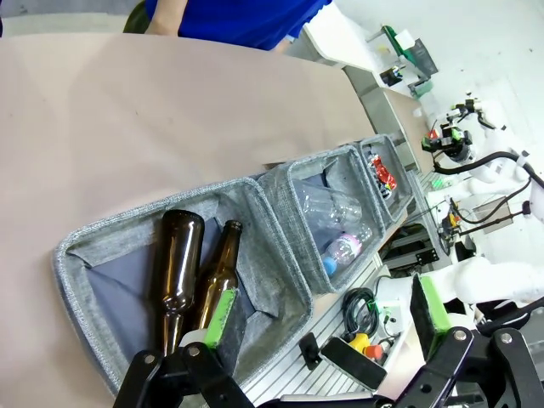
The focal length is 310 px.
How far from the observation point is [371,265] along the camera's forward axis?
1.031 meters

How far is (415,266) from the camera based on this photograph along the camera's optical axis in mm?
2029

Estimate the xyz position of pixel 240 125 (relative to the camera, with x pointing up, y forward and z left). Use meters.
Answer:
(0.158, 0.570, 0.059)

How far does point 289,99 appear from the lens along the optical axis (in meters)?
0.724

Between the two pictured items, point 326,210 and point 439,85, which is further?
point 439,85

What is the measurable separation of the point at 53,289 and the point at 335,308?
721 mm

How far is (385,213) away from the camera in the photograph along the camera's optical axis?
28.43 inches

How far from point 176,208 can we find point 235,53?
1.432 ft

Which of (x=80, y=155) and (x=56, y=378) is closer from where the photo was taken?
(x=56, y=378)

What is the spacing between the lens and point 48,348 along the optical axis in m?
0.244

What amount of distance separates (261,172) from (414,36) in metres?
3.170

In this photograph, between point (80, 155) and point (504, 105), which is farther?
point (504, 105)

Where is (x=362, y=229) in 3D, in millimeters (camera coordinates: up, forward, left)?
(-47, 688, -208)

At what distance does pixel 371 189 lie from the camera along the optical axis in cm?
66.5

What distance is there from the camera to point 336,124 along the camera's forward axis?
2.818 ft

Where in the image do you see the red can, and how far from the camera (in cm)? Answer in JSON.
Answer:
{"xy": [382, 174], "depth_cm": 87.8}

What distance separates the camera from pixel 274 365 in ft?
2.030

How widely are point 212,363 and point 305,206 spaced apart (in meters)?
0.542
